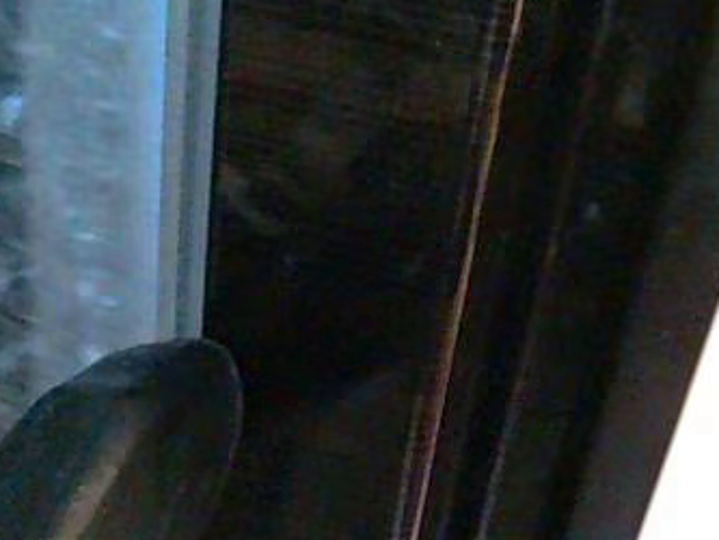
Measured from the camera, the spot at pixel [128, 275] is 11.2 cm away.
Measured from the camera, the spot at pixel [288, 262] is 9.8 cm away.
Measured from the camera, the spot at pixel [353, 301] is 10.0 cm away.
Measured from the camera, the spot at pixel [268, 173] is 9.4 cm away.
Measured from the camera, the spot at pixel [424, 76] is 9.1 cm away.
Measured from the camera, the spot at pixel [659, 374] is 10.7 cm away.
